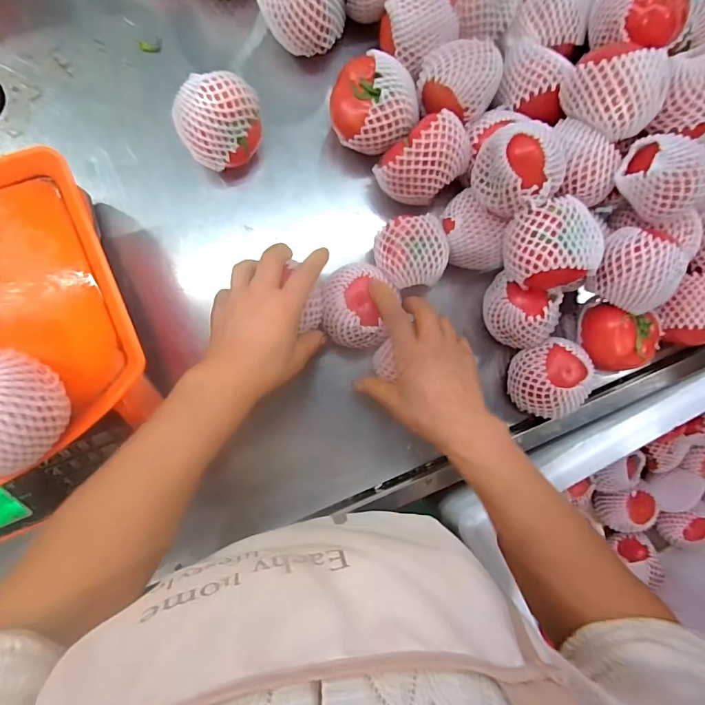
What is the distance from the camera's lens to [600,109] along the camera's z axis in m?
0.381

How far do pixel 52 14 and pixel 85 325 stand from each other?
365 mm

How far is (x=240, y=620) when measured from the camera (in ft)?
0.671

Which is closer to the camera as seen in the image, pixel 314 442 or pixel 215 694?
pixel 215 694

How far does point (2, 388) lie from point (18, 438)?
3.4 cm

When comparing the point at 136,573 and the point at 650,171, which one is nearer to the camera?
the point at 136,573

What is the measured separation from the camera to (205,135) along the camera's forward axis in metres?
0.393

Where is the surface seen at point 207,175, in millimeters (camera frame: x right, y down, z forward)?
(-156, -190, 458)

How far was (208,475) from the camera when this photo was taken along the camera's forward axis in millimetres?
492

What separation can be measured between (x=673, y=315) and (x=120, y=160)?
611mm

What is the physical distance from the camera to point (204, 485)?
488mm

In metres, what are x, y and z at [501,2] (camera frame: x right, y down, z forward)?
(0.151, -0.356, 0.433)

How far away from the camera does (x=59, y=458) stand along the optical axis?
1.216ft

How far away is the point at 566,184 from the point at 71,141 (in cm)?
50.1

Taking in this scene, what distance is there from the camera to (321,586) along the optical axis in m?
0.224

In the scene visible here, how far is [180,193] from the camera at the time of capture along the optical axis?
1.499ft

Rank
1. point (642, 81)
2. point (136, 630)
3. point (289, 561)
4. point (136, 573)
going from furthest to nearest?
point (642, 81) > point (136, 573) > point (289, 561) > point (136, 630)

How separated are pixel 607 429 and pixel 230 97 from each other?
518 mm

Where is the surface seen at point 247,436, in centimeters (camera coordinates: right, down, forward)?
(-12.5, 10.0, 50.7)

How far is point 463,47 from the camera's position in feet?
1.346

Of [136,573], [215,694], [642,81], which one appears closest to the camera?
[215,694]

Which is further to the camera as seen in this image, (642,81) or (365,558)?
(642,81)

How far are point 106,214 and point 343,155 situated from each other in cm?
25.6
